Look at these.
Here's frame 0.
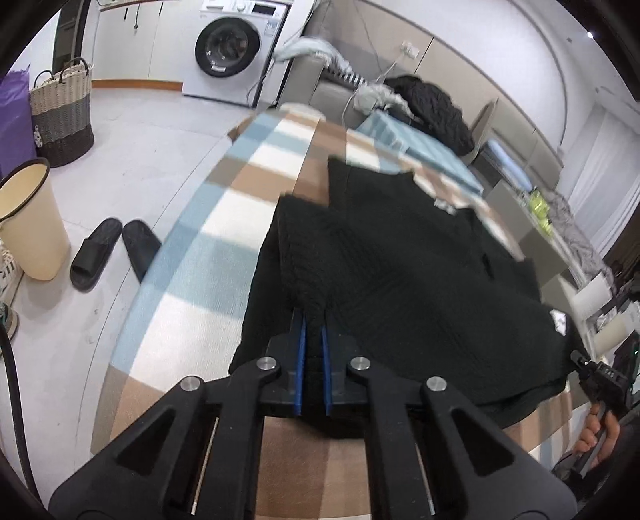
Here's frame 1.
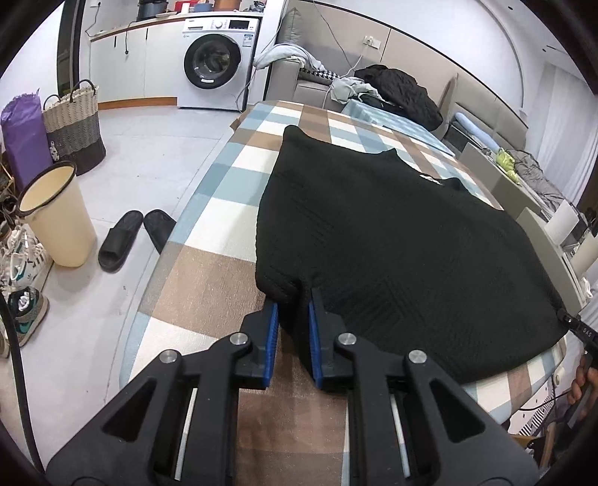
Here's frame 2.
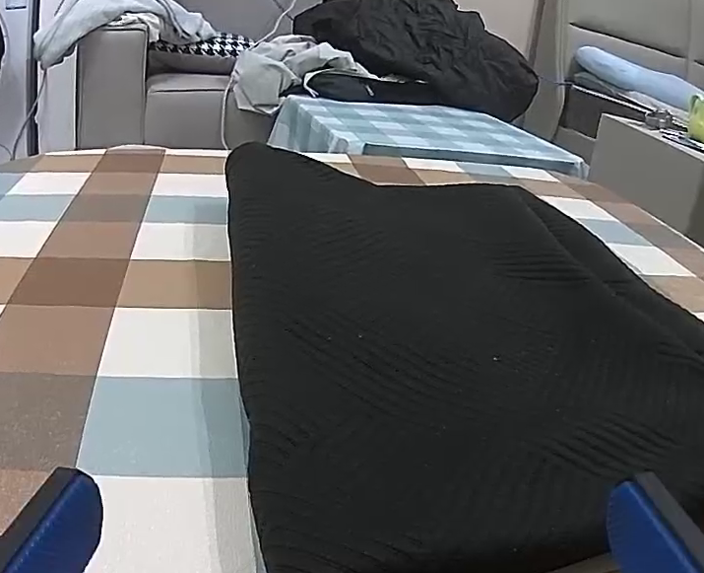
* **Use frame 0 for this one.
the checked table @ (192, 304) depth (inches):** 6.7
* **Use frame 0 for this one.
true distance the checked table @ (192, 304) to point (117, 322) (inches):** 24.2
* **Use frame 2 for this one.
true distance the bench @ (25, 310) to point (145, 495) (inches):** 6.5
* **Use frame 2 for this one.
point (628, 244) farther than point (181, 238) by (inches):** 5.2
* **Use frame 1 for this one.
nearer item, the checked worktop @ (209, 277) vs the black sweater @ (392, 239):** checked worktop
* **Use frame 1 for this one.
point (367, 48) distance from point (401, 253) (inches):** 107.6
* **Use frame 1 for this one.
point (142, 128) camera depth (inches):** 57.1
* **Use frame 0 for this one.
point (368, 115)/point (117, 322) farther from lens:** point (368, 115)
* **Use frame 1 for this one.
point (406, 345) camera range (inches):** 5.6
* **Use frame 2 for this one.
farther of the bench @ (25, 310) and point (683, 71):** point (683, 71)
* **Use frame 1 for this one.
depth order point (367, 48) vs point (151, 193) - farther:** point (367, 48)
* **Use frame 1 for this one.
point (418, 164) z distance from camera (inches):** 18.3
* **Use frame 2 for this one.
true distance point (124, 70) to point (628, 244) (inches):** 58.6
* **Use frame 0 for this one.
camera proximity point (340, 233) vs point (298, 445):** point (298, 445)
